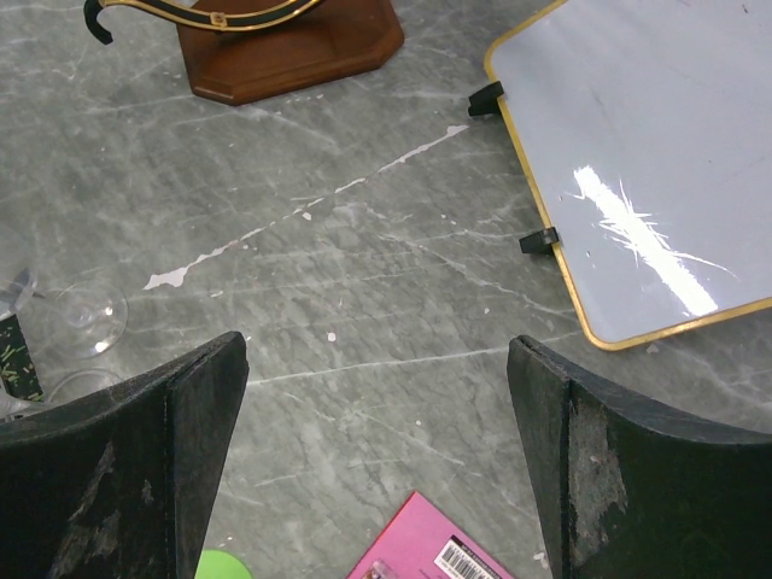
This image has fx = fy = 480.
The separation between the fingertips and the pink booklet measures 0.257 m.
